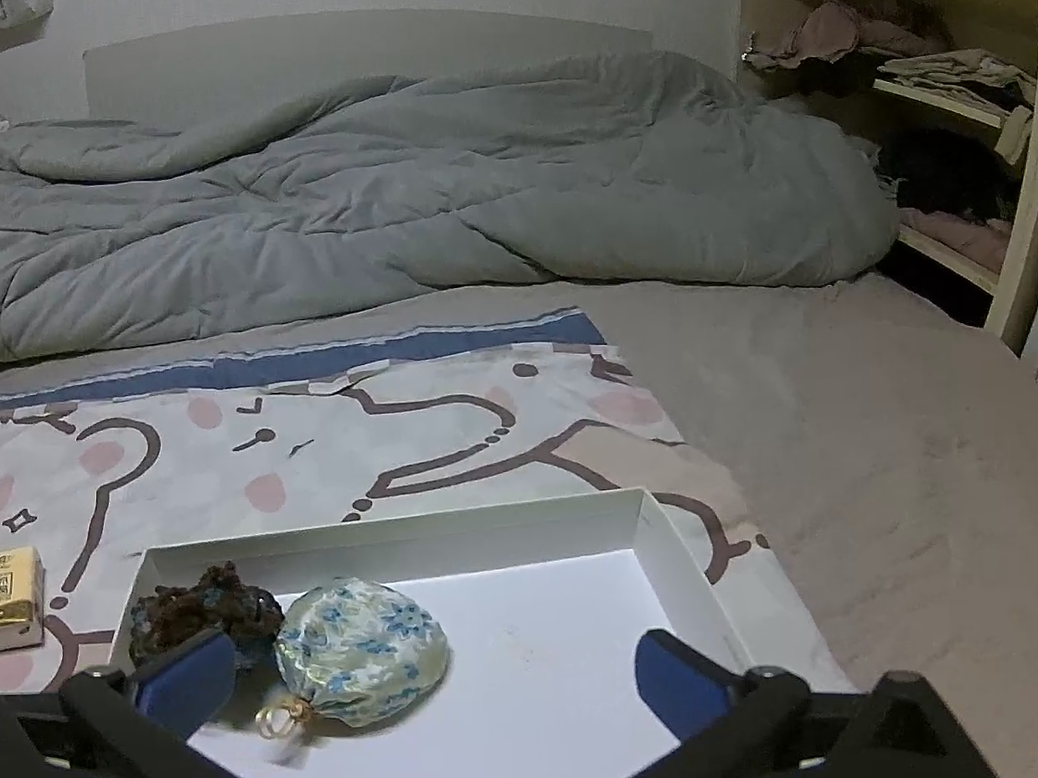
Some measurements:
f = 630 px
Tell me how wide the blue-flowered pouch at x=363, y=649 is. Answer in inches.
For the blue-flowered pouch at x=363, y=649, the width is 3 in.
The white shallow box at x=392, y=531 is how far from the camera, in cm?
The white shallow box at x=392, y=531 has a depth from the camera of 37 cm.
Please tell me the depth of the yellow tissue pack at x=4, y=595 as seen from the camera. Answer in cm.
The yellow tissue pack at x=4, y=595 has a depth from the camera of 34 cm.
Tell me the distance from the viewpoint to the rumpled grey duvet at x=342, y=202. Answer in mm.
The z-distance from the camera to the rumpled grey duvet at x=342, y=202 is 744 mm.
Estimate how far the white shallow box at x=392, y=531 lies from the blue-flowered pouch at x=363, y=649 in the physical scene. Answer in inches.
The segment joining the blue-flowered pouch at x=363, y=649 and the white shallow box at x=392, y=531 has a length of 3 in.
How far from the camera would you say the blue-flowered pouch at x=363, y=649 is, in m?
Relative to the camera, the blue-flowered pouch at x=363, y=649 sits at a depth of 0.31 m.
